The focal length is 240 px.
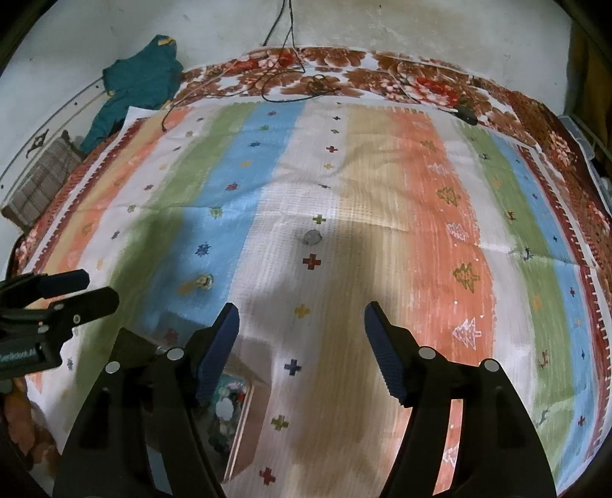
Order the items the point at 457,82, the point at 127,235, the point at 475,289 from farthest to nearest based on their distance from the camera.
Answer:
the point at 457,82
the point at 127,235
the point at 475,289

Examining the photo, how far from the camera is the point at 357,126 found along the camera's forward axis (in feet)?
1.363

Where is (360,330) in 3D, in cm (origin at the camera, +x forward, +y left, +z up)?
(21.4, -5.3, -7.7)

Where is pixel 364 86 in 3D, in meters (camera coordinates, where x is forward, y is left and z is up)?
(0.529, -0.164, 0.459)

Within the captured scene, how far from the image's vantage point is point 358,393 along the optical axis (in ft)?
0.592

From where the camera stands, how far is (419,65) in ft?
1.766

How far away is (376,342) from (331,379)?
0.397 ft

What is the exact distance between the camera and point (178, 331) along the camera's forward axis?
0.224 meters

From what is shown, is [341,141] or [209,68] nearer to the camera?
[341,141]

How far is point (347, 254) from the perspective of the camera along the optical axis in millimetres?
260

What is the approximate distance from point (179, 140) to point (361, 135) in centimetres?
40.0

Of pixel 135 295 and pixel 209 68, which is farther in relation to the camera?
pixel 209 68

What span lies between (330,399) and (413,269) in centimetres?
16.3

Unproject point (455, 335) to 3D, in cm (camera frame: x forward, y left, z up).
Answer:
(20.2, -15.9, -9.0)

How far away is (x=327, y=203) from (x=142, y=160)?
0.451 meters

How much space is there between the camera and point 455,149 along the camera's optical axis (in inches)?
14.73

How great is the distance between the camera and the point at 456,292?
22.6cm

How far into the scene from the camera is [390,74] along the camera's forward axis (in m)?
0.543

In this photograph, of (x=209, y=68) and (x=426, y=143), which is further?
(x=209, y=68)

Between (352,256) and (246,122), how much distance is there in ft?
1.273

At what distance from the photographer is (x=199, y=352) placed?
75mm

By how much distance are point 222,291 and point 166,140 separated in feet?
1.467

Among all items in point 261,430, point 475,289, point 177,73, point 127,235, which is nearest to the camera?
point 261,430
